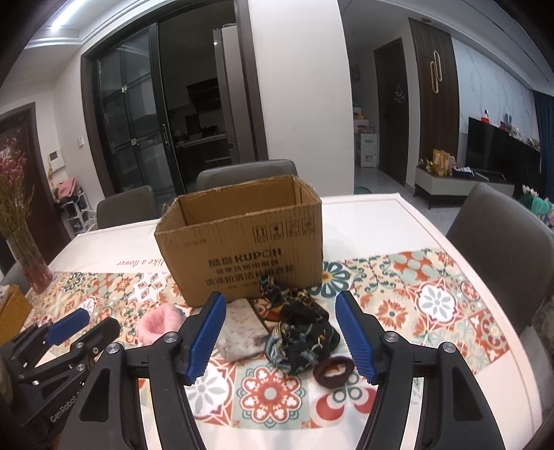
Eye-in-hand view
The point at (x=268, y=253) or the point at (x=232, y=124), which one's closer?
point at (x=268, y=253)
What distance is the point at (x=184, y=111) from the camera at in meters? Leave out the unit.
2.99
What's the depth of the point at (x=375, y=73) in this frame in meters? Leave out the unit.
2.40
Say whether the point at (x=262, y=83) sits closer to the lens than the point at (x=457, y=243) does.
No.
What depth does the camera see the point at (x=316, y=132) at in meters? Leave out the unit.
1.26
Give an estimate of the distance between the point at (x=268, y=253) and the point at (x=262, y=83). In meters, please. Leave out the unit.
1.27
